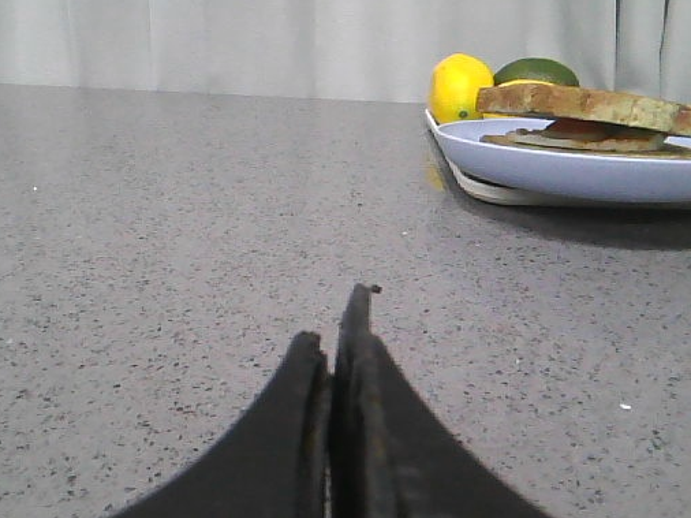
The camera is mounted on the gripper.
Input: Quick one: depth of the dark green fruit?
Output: 62.8 cm, roughly.
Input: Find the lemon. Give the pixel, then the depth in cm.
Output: 462,85, 62.0 cm
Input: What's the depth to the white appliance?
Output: I can't answer that: there isn't a white appliance in the photo.
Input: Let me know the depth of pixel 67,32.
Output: Its depth is about 73.7 cm.
